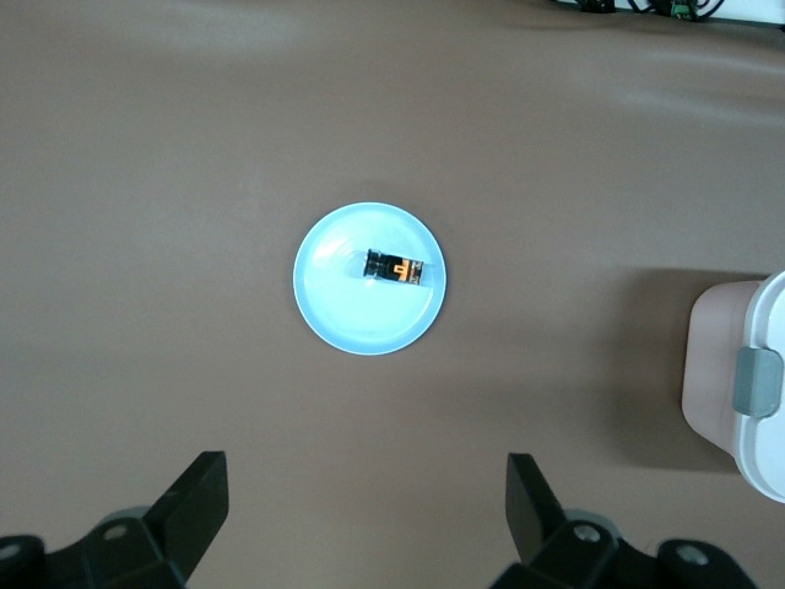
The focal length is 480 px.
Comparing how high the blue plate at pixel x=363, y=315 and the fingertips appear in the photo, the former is higher.
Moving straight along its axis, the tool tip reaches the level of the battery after 0.40m.
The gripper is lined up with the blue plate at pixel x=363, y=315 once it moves 0.03m to the left and 0.00m up.
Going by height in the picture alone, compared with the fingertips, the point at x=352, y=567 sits lower.
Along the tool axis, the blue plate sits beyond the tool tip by 0.43m.
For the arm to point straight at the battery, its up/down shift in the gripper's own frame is 0.07m up.
